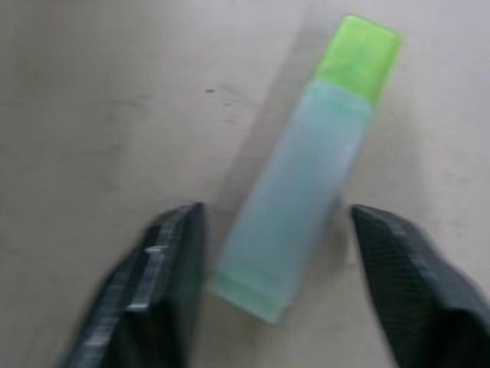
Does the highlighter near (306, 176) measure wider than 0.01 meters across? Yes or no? Yes.
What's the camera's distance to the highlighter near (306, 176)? 98 millimeters or so.
